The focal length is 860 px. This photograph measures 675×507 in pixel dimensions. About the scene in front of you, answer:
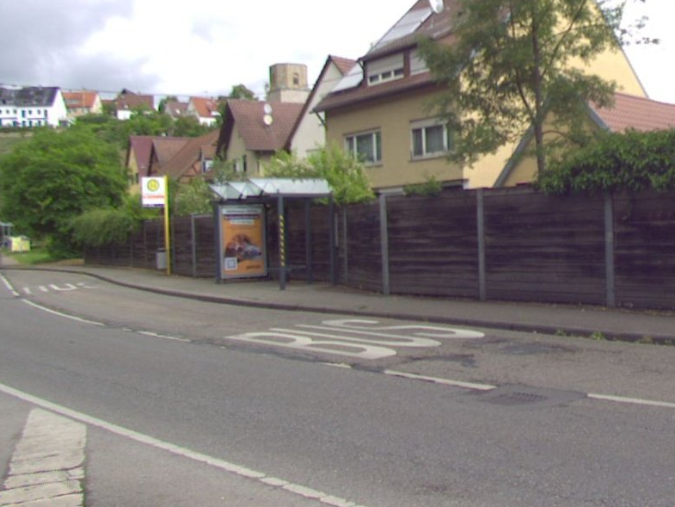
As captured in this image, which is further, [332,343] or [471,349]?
[332,343]

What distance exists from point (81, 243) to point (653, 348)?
40.7 m

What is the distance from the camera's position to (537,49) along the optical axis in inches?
595

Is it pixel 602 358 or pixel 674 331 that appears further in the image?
pixel 674 331

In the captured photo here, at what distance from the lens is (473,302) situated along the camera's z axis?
16.0m

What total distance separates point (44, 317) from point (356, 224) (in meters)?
7.09

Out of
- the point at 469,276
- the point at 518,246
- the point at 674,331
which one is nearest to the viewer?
the point at 674,331

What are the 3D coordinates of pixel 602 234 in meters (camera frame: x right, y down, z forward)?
(4.27, -0.29, 13.42)

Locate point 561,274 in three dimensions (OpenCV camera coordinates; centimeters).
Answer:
(379, 36, 1415)

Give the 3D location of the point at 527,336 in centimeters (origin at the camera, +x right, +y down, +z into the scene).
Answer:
(267, 114, 1188)

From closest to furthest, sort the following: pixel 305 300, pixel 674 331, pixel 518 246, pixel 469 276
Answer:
pixel 674 331
pixel 518 246
pixel 469 276
pixel 305 300

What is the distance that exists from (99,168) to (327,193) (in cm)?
3094

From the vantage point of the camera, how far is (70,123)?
51946mm

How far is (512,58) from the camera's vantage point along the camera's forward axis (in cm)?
1507

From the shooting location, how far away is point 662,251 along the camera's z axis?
12.4 m

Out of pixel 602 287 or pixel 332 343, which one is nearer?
pixel 332 343

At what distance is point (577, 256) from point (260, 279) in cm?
1414

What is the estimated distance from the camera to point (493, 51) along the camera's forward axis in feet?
52.8

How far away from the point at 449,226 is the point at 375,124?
63.1ft

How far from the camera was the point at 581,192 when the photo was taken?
13.7 metres

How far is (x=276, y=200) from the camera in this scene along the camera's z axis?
21298mm

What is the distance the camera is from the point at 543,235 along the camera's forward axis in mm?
14473

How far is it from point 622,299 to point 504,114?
477cm
